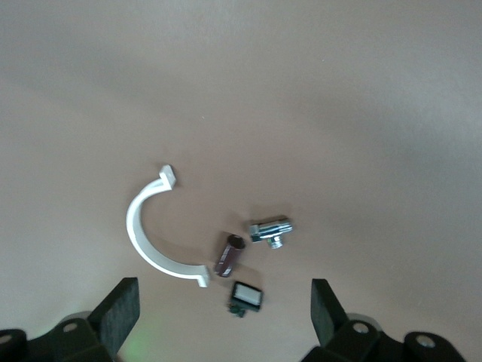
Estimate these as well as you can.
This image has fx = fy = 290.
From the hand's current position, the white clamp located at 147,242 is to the left.
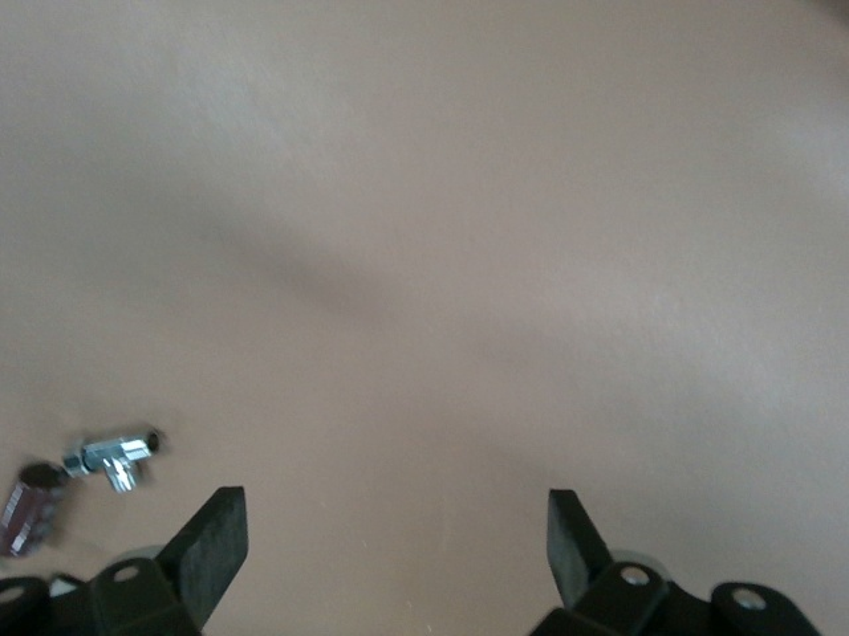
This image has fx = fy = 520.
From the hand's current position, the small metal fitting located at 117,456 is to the left.
